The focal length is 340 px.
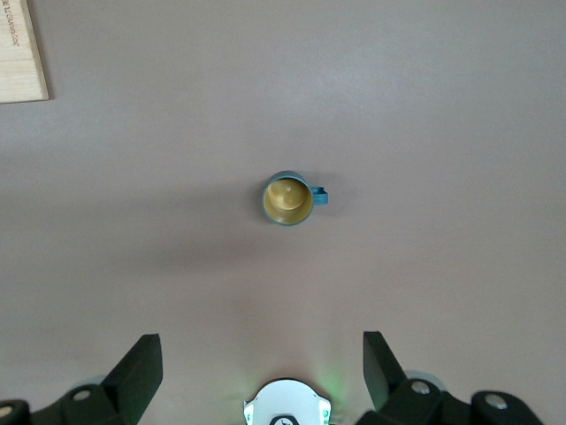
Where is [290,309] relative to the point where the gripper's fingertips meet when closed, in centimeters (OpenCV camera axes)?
(2.1, 13.3, 52.8)

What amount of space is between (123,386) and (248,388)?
704 millimetres

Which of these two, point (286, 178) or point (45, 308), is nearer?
point (286, 178)

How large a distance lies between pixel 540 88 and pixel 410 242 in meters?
0.339

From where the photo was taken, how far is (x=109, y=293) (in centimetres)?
69.2

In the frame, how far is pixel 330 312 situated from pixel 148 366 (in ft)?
1.939

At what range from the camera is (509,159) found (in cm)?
60.7

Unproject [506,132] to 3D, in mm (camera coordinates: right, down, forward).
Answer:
(388, -143, 595)

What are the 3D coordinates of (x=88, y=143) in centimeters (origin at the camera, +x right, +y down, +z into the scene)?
(-35.8, -12.8, 61.9)

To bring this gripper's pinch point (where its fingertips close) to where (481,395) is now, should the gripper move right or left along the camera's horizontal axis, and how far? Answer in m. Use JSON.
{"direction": "right", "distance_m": 0.069}

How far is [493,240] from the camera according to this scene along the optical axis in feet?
2.113

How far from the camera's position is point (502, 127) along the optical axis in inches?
23.39

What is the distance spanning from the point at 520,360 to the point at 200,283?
68.1 centimetres

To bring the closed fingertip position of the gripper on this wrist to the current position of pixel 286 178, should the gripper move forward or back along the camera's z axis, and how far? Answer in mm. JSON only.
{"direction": "forward", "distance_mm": 456}

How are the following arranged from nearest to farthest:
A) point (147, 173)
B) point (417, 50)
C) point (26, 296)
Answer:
1. point (417, 50)
2. point (147, 173)
3. point (26, 296)

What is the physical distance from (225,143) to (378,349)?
0.534m

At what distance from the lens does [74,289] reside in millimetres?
692

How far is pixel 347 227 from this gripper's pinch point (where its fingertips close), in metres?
0.500

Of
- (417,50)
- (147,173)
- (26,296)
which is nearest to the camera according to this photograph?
(417,50)

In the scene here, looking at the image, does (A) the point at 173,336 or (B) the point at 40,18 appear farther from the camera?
(A) the point at 173,336

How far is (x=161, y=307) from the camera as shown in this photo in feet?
2.290

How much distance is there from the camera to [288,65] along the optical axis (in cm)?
57.9

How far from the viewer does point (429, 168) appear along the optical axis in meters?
0.615

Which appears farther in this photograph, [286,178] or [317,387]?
[317,387]

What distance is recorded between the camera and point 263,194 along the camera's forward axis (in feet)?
1.941

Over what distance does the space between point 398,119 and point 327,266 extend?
298mm

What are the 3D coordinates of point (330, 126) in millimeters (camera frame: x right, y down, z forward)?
(79, -154, 602)
